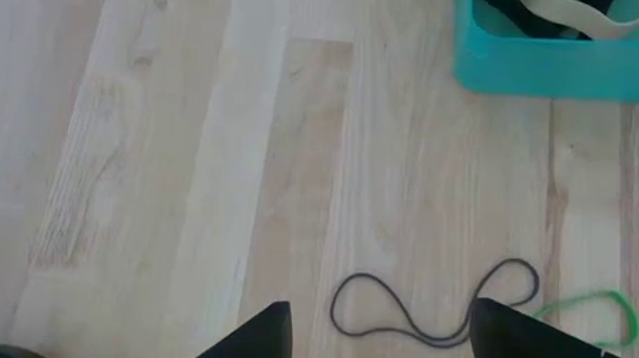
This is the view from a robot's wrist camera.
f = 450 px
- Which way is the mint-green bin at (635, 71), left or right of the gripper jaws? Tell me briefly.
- Right.
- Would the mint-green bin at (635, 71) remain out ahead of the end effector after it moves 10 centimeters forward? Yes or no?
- yes
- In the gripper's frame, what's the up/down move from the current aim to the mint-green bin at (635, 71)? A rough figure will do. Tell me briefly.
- Move 6 centimeters up.
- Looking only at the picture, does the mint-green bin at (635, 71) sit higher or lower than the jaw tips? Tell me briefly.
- In the picture, the mint-green bin at (635, 71) appears higher than the jaw tips.
